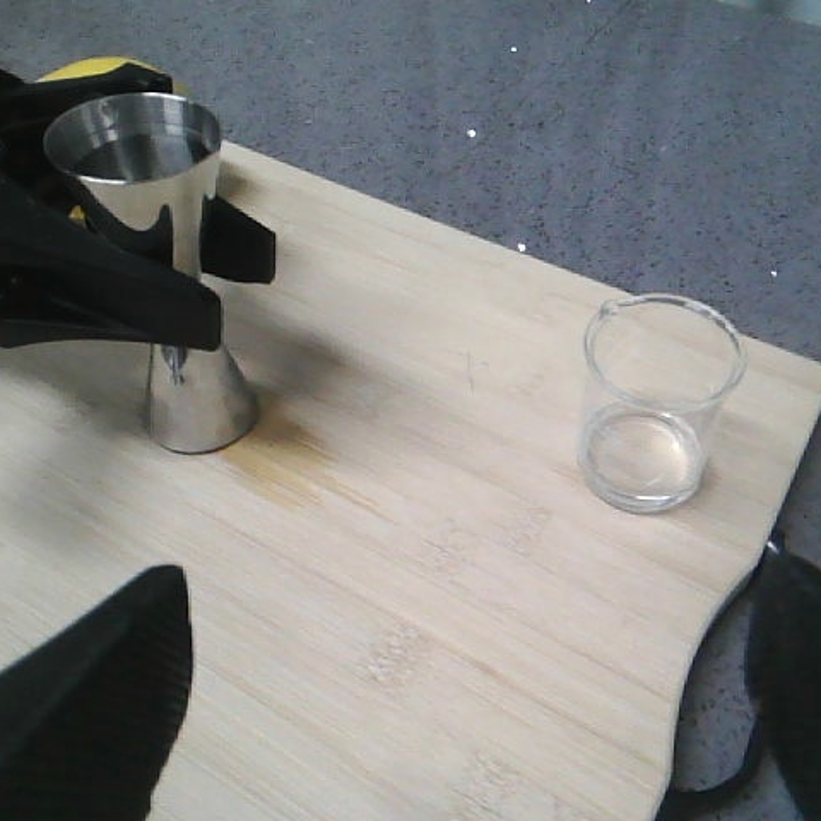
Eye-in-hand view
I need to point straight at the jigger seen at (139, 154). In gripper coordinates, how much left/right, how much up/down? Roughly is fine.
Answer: Left by 10 centimeters and up by 5 centimeters
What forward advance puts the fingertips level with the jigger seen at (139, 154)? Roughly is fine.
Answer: Roughly 16 centimeters
